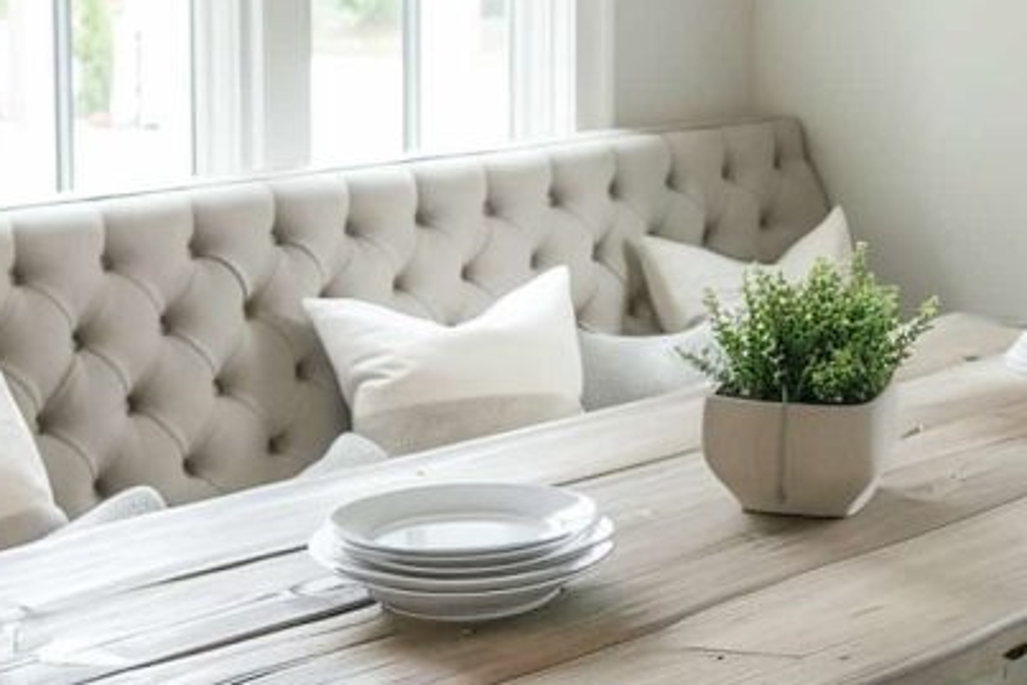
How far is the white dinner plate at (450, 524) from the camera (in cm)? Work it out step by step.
Opposite edges: (330, 528), (598, 528)
Real size: about 24.0 cm
Size in the image = 598 - 330 = 268 px
Focal length: about 2460 px
Distance from the camera = focal length * real size / size in the image = 2460 * 24.0 / 268 = 220.3 cm
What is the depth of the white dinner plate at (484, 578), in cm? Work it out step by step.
Opposite edges: (309, 554), (610, 554)
Real size: about 25.3 cm
Size in the image = 610 - 309 = 301 px
Distance from the camera = focal length * real size / size in the image = 2460 * 25.3 / 301 = 206.8 cm
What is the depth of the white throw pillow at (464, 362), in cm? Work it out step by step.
Opposite edges: (330, 367), (580, 336)
Real size: about 35.8 cm
Size in the image = sqrt((580 - 330)^2 + (367 - 336)^2) = 252 px
Distance from the camera = focal length * real size / size in the image = 2460 * 35.8 / 252 = 349.5 cm
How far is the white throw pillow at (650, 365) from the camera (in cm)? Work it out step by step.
Opposite edges: (582, 373), (703, 370)
Real size: about 18.6 cm
Size in the image = sqrt((703 - 582)^2 + (373 - 370)^2) = 121 px
Distance from the camera = focal length * real size / size in the image = 2460 * 18.6 / 121 = 378.1 cm
